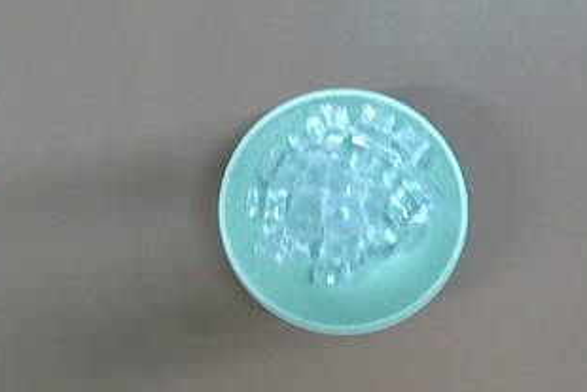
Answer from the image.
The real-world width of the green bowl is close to 13.5 centimetres.
